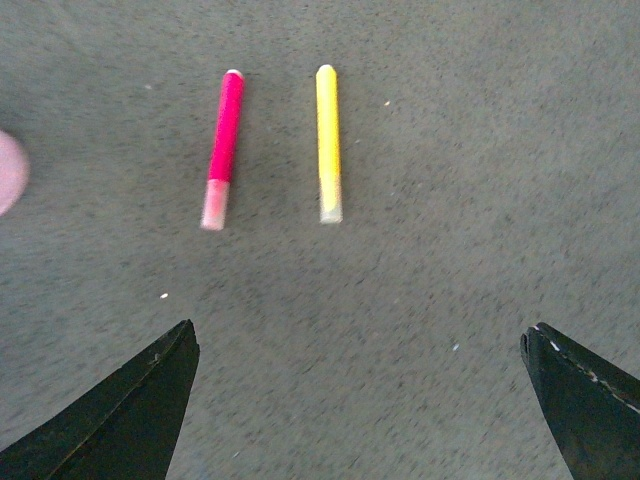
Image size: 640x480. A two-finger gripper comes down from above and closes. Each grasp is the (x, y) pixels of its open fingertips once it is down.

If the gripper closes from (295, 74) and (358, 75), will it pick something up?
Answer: No

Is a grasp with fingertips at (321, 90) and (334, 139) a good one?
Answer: No

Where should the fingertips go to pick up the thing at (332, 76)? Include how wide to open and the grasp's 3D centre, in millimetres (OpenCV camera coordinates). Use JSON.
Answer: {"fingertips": [[305, 137], [351, 137]], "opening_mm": 36, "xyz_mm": [6, -85, 314]}

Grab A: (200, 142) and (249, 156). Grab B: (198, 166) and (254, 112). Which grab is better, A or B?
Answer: A

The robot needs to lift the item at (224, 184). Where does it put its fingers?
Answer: [[201, 145], [249, 148]]

